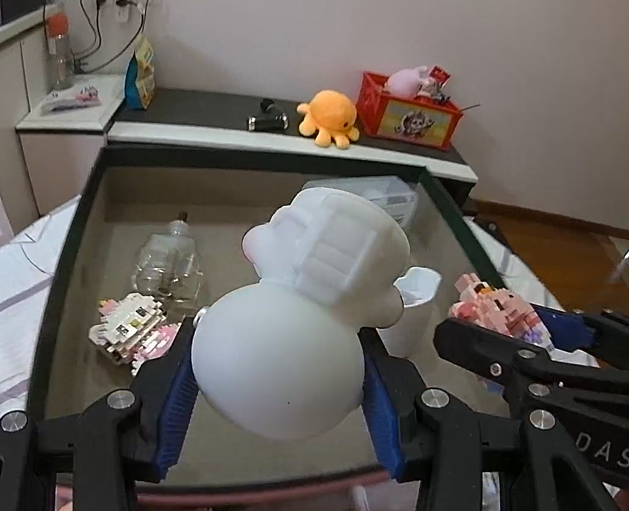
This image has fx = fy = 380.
the depth at the dark-rimmed box at pixel (64, 256)?
The depth is 173 mm.
The spot at (388, 35) or the white rounded figurine at pixel (301, 317): which one is farther away from the camera?
It would be the spot at (388, 35).
What's the as-the-crow-flies distance from the white rounded figurine at pixel (301, 317) to the dark-rimmed box at pixel (64, 256)?
That's roughly 158 mm.
